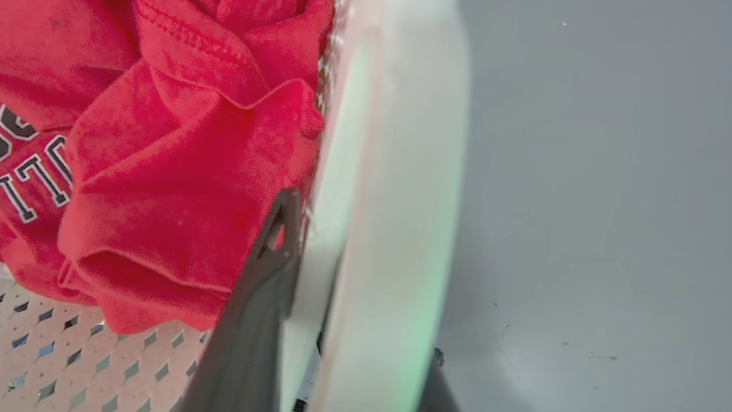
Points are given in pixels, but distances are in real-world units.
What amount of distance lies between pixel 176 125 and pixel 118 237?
4.3 centimetres

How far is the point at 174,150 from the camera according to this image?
12.7cm

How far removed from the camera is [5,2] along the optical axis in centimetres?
11.1

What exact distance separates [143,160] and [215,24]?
53 mm

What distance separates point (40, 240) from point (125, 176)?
0.201 ft

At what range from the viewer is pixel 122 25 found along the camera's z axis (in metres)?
0.13

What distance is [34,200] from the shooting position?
0.14 metres

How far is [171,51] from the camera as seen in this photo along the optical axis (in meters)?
0.12

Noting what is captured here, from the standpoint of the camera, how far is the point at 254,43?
136 millimetres

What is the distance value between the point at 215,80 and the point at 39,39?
2.59 inches

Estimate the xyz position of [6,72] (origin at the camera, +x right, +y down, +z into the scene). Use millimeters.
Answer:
(-131, -48, 123)

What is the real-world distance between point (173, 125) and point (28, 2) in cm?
6.3

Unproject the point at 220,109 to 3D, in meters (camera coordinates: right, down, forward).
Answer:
(-0.050, -0.034, 0.130)

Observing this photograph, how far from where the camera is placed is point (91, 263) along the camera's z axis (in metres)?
0.13

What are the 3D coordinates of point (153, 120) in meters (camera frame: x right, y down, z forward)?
(-0.076, -0.031, 0.131)

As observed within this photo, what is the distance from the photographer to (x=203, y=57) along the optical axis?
0.410ft

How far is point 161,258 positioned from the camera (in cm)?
12.7

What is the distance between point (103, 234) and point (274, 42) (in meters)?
0.09
